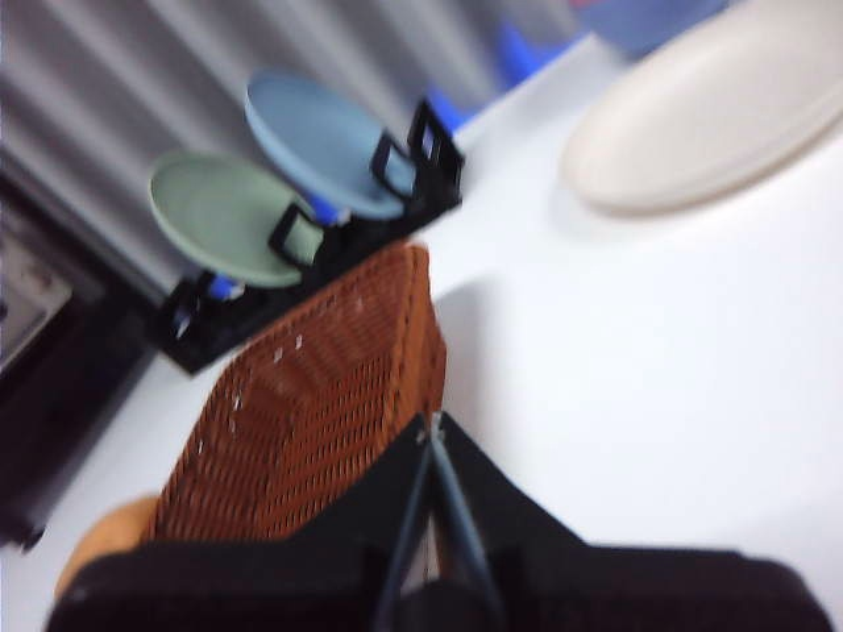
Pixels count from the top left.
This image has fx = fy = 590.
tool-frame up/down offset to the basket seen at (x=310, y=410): 0.158m down
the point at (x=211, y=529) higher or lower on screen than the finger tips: lower
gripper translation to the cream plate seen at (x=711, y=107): 0.193m right; 0.056m up; 0.330m forward
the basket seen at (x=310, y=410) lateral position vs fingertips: 0.093m left
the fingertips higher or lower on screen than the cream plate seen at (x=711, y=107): lower
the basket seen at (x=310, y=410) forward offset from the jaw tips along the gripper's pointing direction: 0.289m
